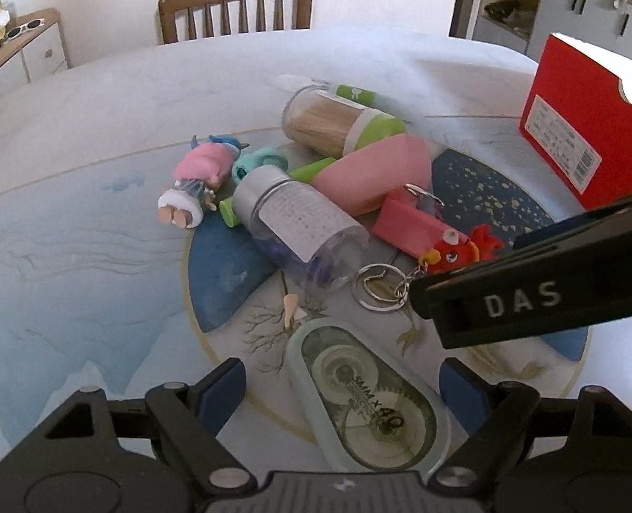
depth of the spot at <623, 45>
52.3 in
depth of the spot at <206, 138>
11.6 in
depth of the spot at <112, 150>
11.3 in
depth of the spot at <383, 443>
5.2 in
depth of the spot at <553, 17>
68.4 in
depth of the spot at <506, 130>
13.0 in
